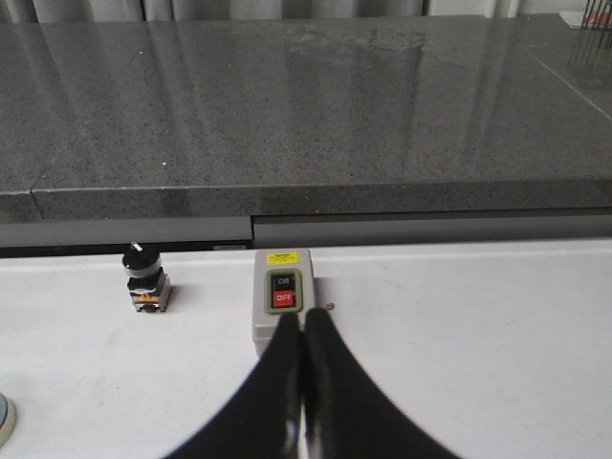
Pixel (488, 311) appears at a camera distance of 18.8 in.
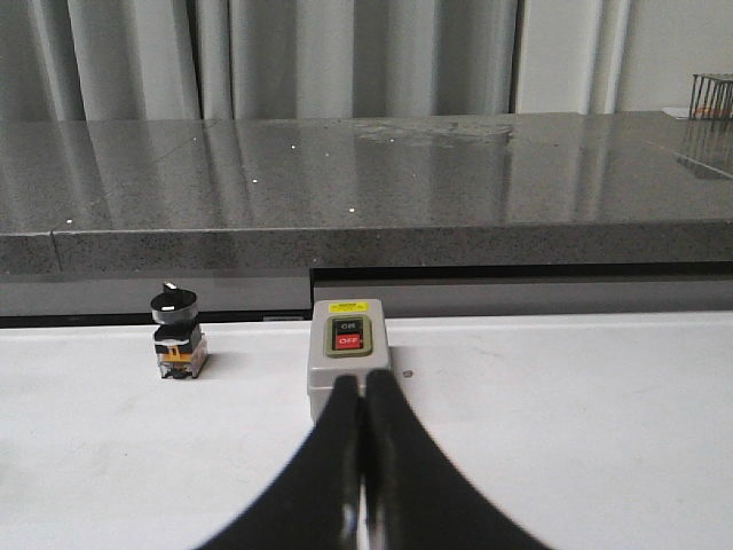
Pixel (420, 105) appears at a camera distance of 42.5 in.
